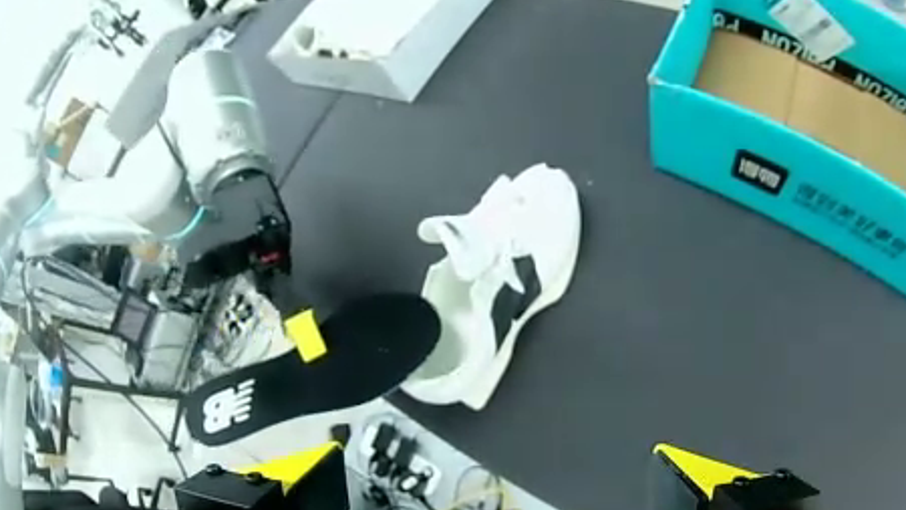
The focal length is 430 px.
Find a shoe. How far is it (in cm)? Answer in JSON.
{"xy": [508, 261], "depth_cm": 41.6}
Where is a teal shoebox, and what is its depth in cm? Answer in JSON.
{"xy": [800, 103], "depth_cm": 41.9}
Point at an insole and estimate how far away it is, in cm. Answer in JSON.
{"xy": [383, 335], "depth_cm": 38.4}
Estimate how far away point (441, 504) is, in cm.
111.0
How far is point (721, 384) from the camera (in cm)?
39.9
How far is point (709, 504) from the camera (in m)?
0.080
